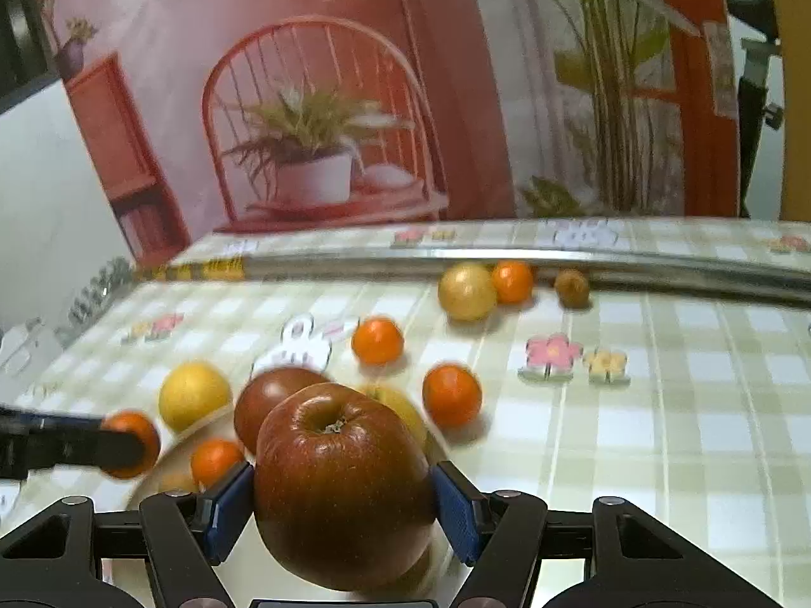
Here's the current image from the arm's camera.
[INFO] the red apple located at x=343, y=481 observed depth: 11.4cm.
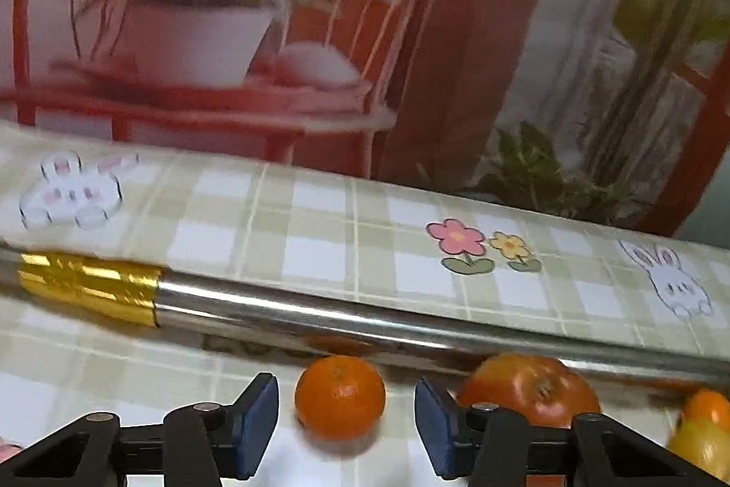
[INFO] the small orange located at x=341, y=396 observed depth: 18.5cm.
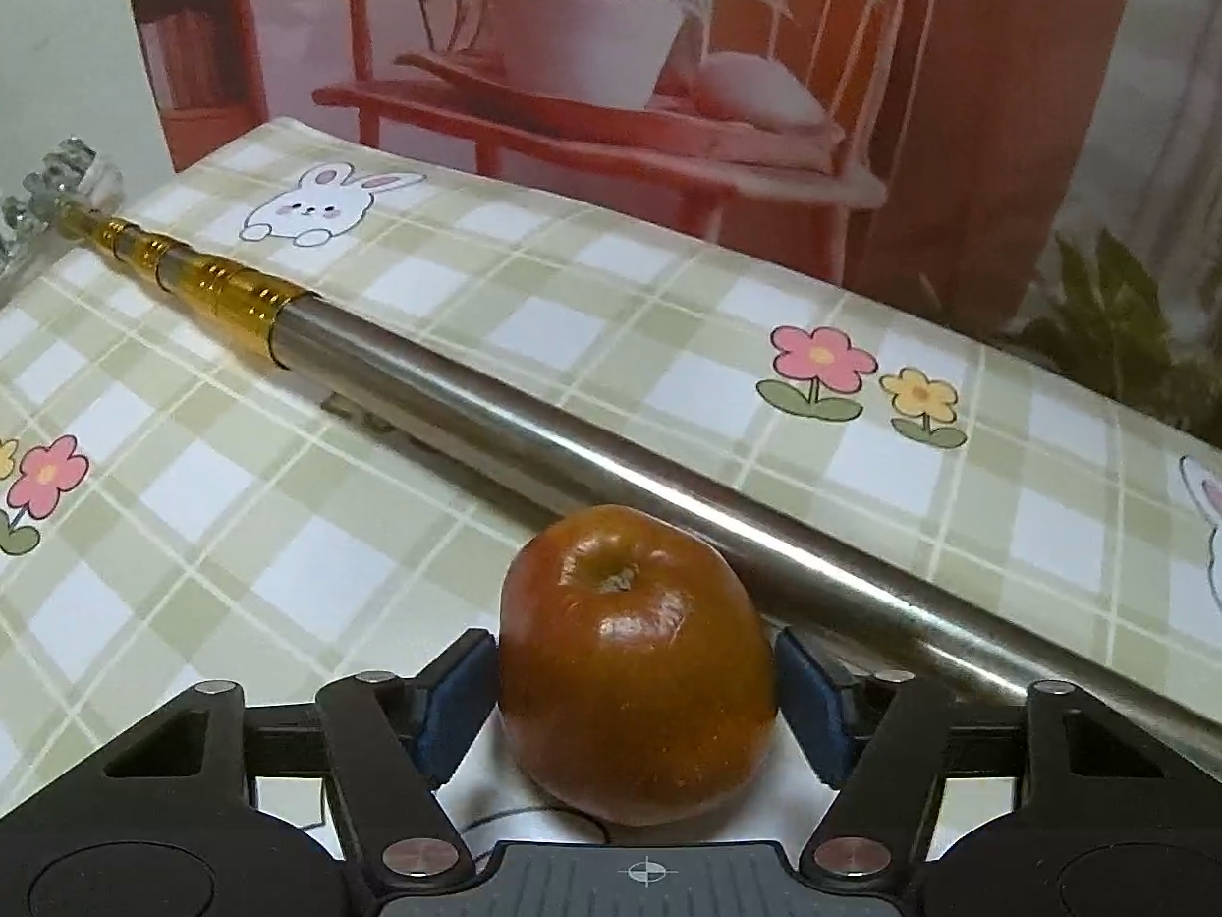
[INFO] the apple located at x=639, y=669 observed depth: 11.5cm.
